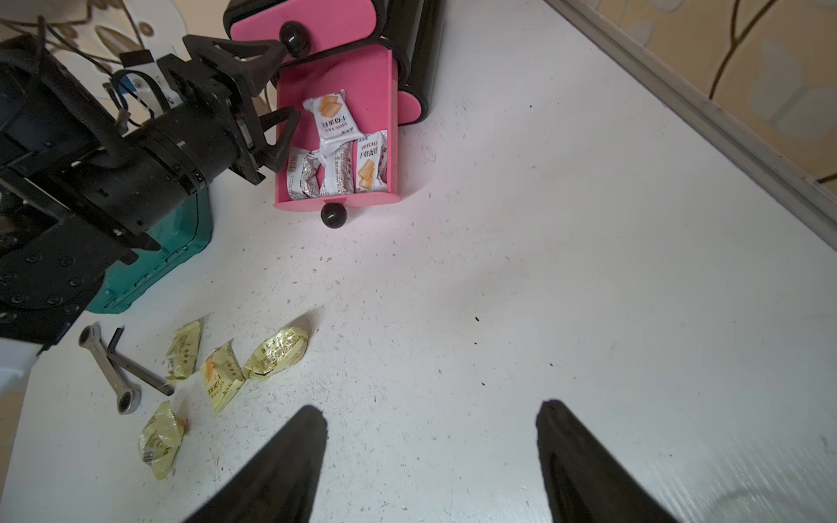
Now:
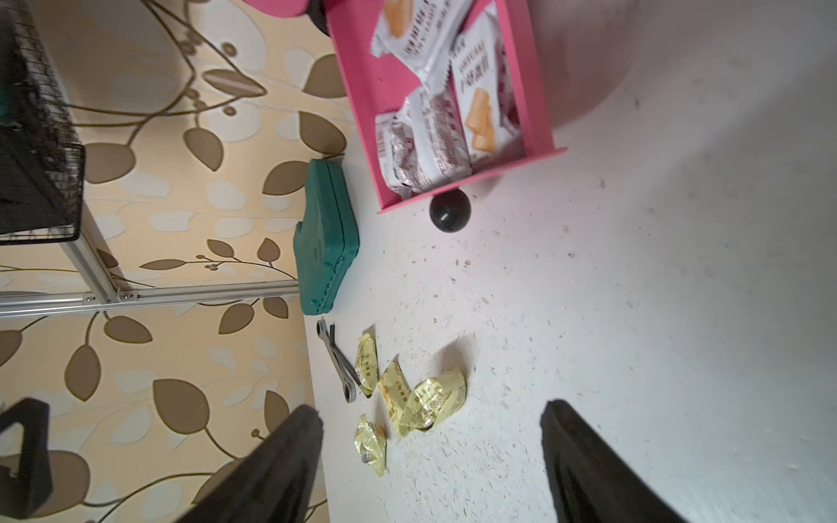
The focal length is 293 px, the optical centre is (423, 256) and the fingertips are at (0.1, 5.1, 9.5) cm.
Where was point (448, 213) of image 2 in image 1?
[334, 215]
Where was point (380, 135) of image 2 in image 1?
[294, 158]
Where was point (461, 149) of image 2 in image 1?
[350, 184]
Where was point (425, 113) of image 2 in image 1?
[336, 158]
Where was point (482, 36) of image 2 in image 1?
[377, 140]
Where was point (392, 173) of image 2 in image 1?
[298, 183]
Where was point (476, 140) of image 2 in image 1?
[361, 181]
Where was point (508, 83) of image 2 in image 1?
[384, 163]
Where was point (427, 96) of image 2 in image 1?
[340, 151]
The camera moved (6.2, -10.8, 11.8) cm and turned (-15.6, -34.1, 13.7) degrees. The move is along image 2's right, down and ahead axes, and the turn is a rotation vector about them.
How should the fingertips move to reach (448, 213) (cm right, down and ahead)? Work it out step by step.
Match in image 1: (334, 215)
Lens distortion: small
Corrected for the turn = (334, 215) rotated by (15.6, 34.1, -13.7) degrees = (495, 130)
Shift in y = 130 - 213 = -83 px
Pixels from centre = 130 - 256 = -126 px
Depth = (focal length * move down - pixels from centre * move ahead) / shift = (293 * (-10.8) - (-126) * 11.8) / (-83) = (-3164.4 - (-1486.8)) / (-83) = -1677.6 / (-83) = 20.2 cm
Right of the camera ≈ 1.7 cm
Down from the camera ≈ -2.7 cm
From the fingertips = (right, down, depth) - fingertips = (1.7, -2.7, 20.2) - (0.1, 5.1, 9.5) = (1.6, -7.8, 10.7) cm
Between the fingers? no
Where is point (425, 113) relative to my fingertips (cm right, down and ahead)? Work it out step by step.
Match in image 1: (336, 158)
Lens distortion: small, but non-square pixels can throw off triangulation
Depth ≈ 18.5 cm
Right of the camera ≈ 0.1 cm
Down from the camera ≈ -8.4 cm
From the fingertips = (right, down, depth) - fingertips = (0.1, -8.4, 18.5) - (0.1, 5.1, 9.5) = (0.0, -13.5, 9.0) cm
Between the fingers? no
